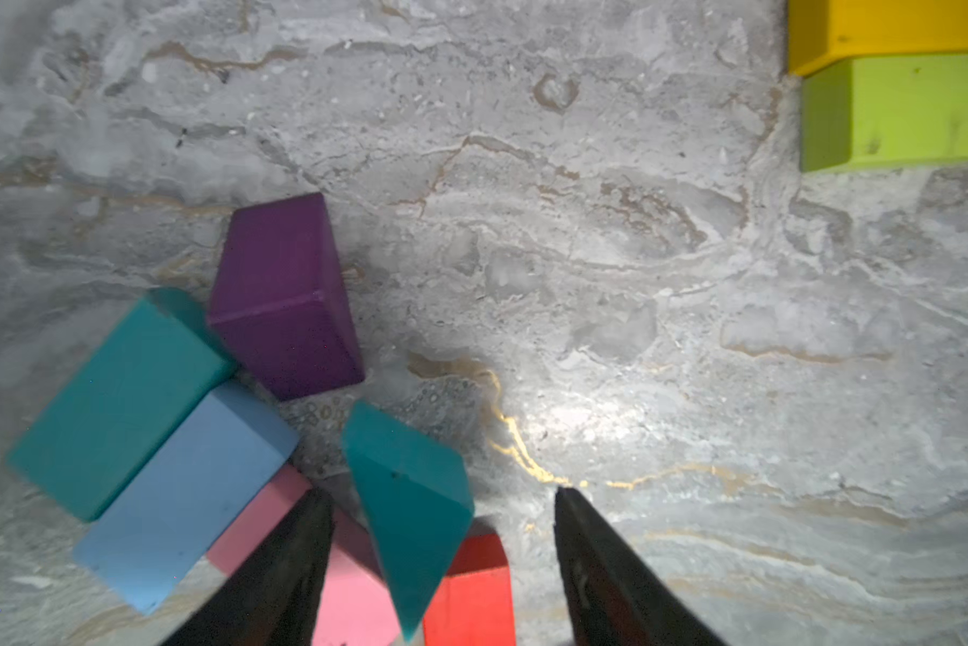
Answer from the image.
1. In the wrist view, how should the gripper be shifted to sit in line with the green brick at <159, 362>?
8.0 centimeters to the left, 2.9 centimeters up
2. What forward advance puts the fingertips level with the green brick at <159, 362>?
~2.2 centimeters
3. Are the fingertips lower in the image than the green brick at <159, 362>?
yes
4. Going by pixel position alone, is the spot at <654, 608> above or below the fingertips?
below
